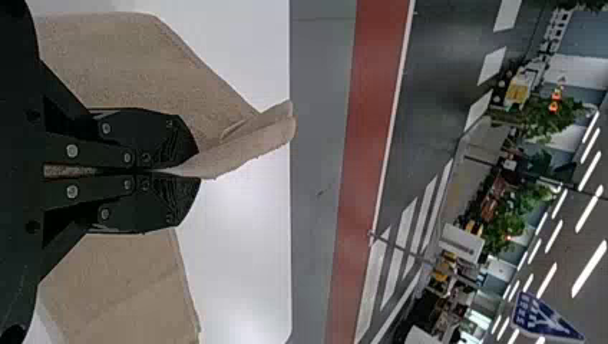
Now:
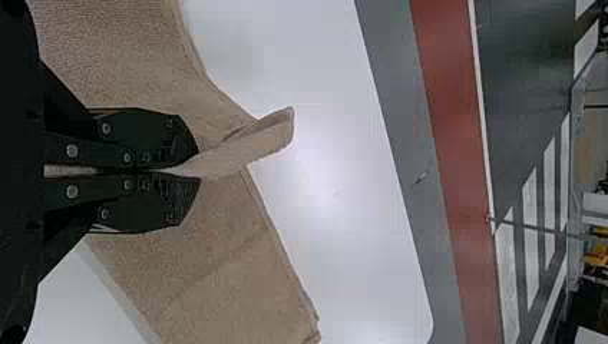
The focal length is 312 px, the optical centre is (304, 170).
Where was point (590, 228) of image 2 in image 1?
[442, 251]
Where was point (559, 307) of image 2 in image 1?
[404, 310]
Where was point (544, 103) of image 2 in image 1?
[437, 146]
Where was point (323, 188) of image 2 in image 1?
[229, 234]
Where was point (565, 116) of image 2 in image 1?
[449, 160]
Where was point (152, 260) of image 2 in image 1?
[80, 293]
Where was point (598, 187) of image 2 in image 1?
[457, 220]
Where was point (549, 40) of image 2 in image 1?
[455, 96]
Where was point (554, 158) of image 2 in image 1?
[432, 191]
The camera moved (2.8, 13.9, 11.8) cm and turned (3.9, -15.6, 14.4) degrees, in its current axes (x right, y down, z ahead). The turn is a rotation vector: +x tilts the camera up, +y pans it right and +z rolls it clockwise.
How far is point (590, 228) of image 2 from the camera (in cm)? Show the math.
Same point in image 1: (442, 251)
Lens distortion: small
Corrected for the turn = (442, 251) rotated by (-3.9, 15.6, -14.4) degrees = (588, 235)
Shift in y = 235 − 228 = 7 px, too small to triangulate
Depth by eye ≈ 622.4 cm
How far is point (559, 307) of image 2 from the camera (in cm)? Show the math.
Same point in image 1: (404, 310)
Lens distortion: small
Corrected for the turn = (404, 310) rotated by (-3.9, 15.6, -14.4) degrees = (558, 314)
Shift in y = 314 − 307 = 7 px, too small to triangulate
Depth by eye ≈ 602.0 cm
